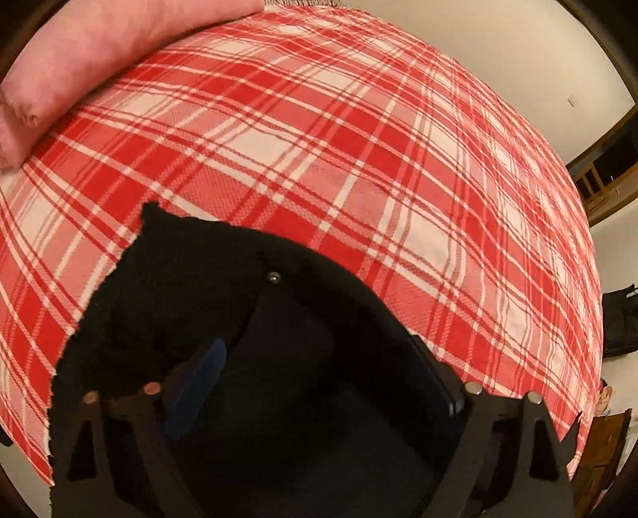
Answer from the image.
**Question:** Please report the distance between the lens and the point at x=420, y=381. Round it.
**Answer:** 8 centimetres or so.

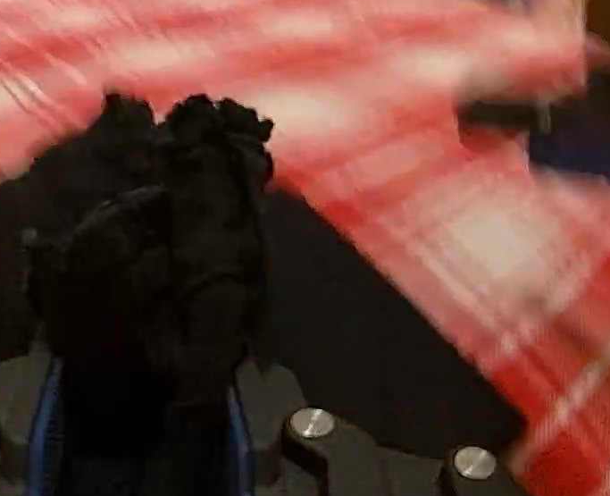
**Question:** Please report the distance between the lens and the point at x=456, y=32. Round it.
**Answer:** 57 centimetres or so.

